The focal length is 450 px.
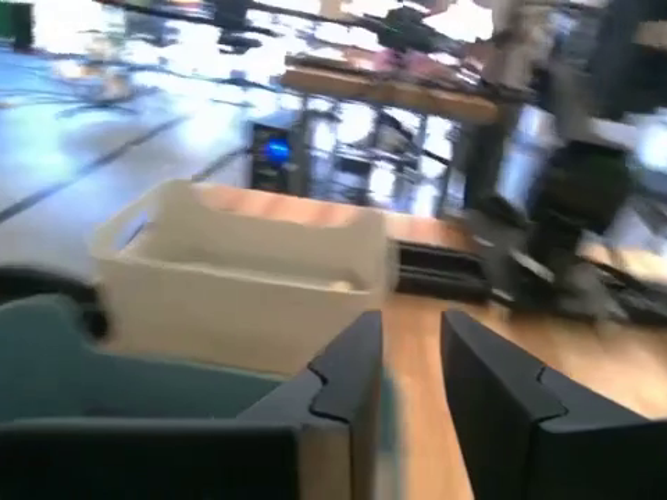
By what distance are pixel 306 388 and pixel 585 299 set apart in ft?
1.359

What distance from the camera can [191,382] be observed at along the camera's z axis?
9.78 inches

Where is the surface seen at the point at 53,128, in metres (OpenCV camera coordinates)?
(-1.902, -0.830, 3.232)

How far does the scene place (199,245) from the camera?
38.0cm

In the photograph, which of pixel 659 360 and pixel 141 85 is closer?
pixel 659 360

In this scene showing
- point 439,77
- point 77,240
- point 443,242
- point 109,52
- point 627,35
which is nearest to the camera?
point 627,35

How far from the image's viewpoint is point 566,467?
47 mm

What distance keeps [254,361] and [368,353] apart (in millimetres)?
194

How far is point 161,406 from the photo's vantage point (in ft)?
0.831

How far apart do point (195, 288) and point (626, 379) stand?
0.338 meters

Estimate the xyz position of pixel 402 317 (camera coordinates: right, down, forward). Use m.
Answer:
(0.061, 0.059, 0.392)

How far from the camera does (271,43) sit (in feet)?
10.914

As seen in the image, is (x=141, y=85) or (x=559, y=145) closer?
(x=559, y=145)

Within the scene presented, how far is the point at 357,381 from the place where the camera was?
0.069m

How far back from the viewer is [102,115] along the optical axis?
11.752 ft

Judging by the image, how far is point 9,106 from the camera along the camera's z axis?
3.498 m

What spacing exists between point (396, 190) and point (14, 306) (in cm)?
251.5

